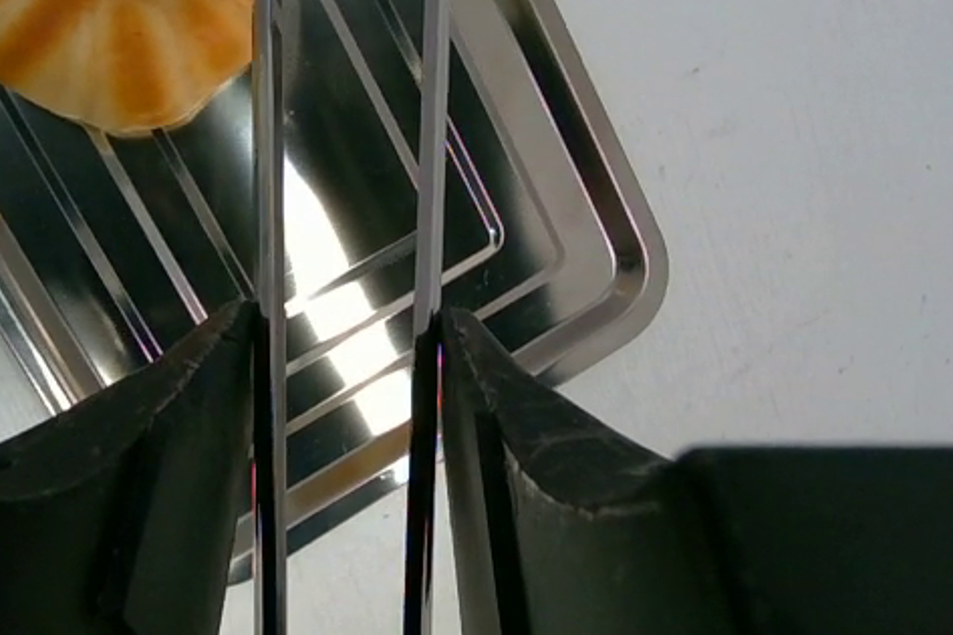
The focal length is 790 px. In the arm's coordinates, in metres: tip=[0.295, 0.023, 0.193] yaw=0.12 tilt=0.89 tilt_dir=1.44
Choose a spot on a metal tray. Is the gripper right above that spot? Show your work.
Metal tray: pixel (615, 222)
Where the gripper would land: (235, 254)
Offset right in the picture ≈ 0.169 m
Offset up in the picture ≈ 0.012 m
Picture right, in the arm's axes = (cos(yaw), sin(yaw)) = (cos(0.12), sin(0.12)) = (0.993, 0.120)
Picture up, in the arm's axes = (-sin(yaw), cos(yaw)) = (-0.120, 0.993)
Move = offset right * picture right + offset up * picture up = 0.169 * (0.993, 0.120) + 0.012 * (-0.120, 0.993) = (0.166, 0.032) m
Target = tip + move = (0.295, 0.023) + (0.166, 0.032) = (0.461, 0.055) m
Distance to move = sqrt(0.166^2 + 0.032^2) = 0.169 m
Lined up (within 0.02 m)? 0.169 >= 0.02, so no
